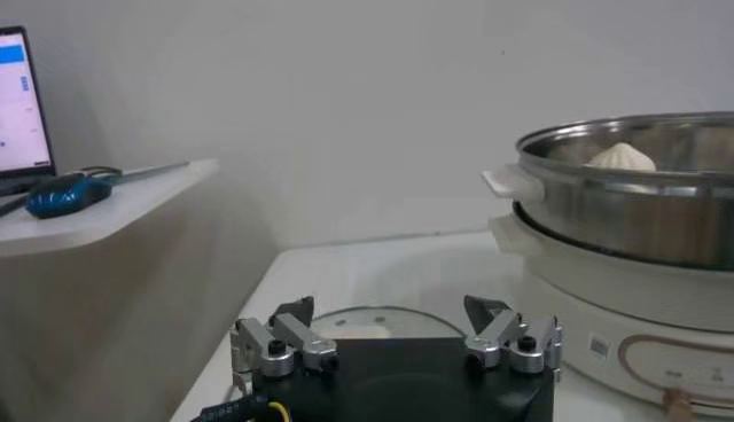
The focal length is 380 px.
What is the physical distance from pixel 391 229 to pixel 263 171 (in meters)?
0.28

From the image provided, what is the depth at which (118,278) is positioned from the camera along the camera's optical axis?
83.4cm

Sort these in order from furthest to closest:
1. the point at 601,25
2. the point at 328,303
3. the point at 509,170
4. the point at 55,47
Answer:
1. the point at 55,47
2. the point at 601,25
3. the point at 328,303
4. the point at 509,170

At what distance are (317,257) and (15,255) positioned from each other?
44.8 cm

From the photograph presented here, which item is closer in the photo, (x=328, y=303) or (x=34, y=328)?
(x=328, y=303)

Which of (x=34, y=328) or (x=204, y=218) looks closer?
(x=204, y=218)

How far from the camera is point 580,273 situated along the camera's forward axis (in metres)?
0.34

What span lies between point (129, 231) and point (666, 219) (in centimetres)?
89.8

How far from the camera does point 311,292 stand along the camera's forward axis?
1.984ft

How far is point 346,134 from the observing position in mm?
701

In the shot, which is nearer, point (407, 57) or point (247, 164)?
point (407, 57)

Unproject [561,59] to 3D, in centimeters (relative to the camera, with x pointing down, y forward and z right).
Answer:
(-26.5, 63.8, 32.6)

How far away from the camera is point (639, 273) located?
0.30 metres

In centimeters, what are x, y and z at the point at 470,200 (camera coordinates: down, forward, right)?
(-2.8, 73.1, 19.4)

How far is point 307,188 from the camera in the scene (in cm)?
74.0

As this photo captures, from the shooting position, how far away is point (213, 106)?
27.39 inches

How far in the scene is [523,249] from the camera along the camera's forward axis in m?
0.38

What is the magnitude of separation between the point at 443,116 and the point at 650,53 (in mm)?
358

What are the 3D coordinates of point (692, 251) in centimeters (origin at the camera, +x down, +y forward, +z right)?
(2.7, 27.0, 23.3)

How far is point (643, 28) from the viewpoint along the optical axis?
615 mm

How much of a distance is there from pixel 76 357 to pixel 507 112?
1.13 meters

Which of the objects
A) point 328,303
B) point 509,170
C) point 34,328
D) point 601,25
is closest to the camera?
point 509,170

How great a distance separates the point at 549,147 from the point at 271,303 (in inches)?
18.08
